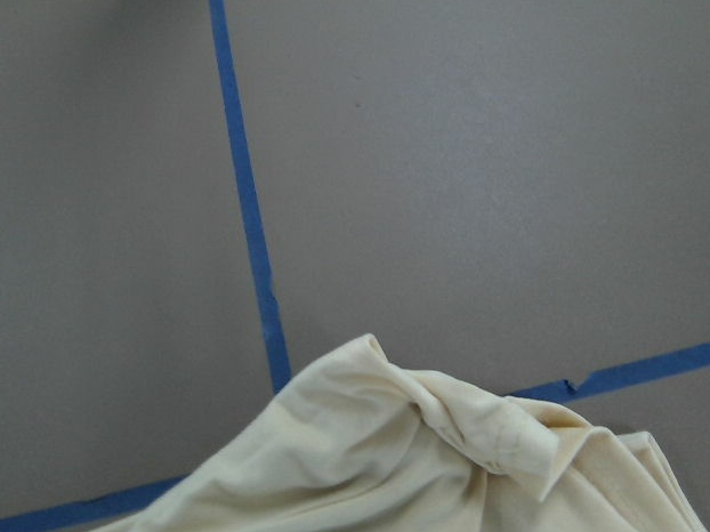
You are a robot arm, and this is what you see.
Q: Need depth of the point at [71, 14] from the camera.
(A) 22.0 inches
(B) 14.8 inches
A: (B)
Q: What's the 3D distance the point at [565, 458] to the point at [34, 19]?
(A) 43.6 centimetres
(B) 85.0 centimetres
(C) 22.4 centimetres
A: (A)
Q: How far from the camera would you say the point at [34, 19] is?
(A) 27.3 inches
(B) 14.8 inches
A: (B)
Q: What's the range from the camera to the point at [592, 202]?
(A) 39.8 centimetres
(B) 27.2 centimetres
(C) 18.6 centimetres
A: (B)
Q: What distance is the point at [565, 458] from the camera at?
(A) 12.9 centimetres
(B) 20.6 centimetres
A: (B)
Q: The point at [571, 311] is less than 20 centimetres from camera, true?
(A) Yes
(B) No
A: (B)
